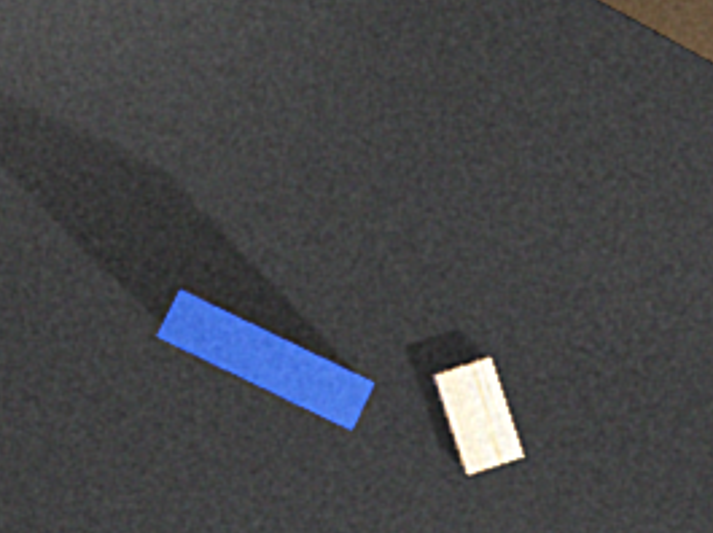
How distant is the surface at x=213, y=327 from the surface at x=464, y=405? 0.20 m
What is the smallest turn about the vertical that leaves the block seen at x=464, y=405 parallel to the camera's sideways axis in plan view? 72°
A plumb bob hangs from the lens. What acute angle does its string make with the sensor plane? 85°
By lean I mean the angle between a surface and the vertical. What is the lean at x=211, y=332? 90°
